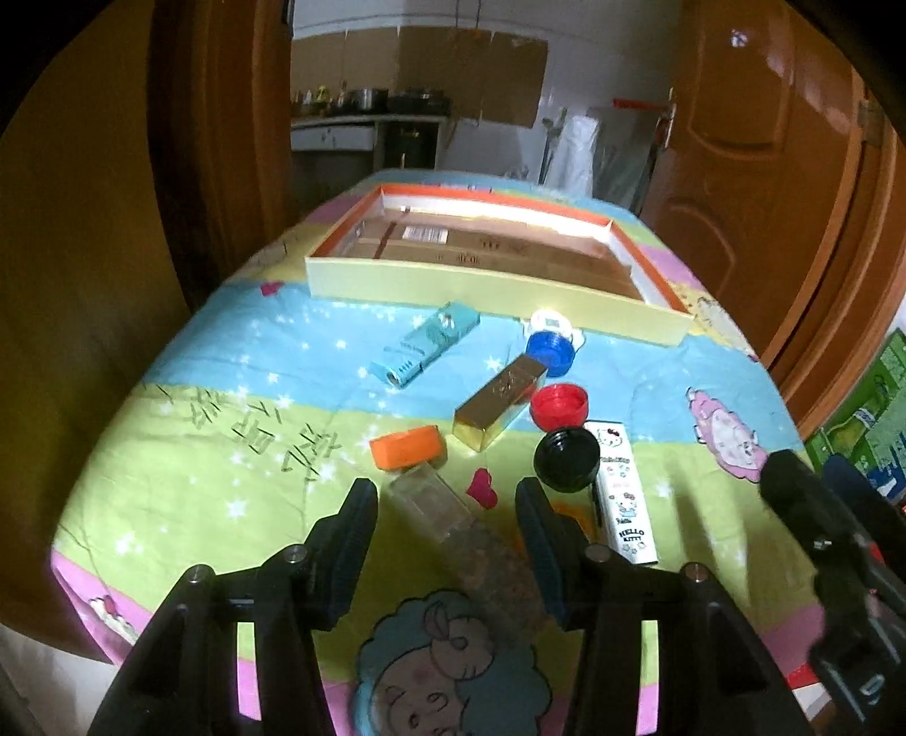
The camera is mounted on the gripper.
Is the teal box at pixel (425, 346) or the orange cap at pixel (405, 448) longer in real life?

the teal box

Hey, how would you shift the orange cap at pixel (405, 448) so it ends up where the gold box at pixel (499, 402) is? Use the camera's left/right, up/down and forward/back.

right: 1.6 inches, up: 0.7 inches, forward: 1.0 inches

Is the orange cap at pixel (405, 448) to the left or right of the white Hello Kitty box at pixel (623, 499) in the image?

left

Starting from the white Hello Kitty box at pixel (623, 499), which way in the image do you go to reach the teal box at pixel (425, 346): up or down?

up

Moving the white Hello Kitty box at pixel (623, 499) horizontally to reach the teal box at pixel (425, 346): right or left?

left

